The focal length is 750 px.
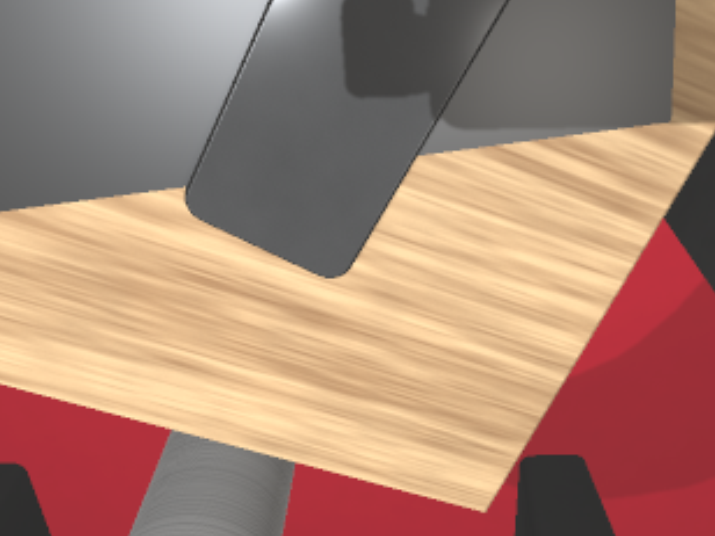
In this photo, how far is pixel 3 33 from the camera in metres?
0.303

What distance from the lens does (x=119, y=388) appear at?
0.387 metres

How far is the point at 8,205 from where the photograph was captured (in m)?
0.338

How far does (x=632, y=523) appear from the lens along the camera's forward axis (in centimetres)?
167.8

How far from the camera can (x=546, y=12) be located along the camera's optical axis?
0.285m

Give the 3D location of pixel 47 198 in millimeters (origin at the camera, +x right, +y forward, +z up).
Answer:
(-130, 336, 29)

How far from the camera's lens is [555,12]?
284mm

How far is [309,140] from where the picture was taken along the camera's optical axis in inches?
12.07

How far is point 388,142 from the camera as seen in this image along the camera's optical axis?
305 mm
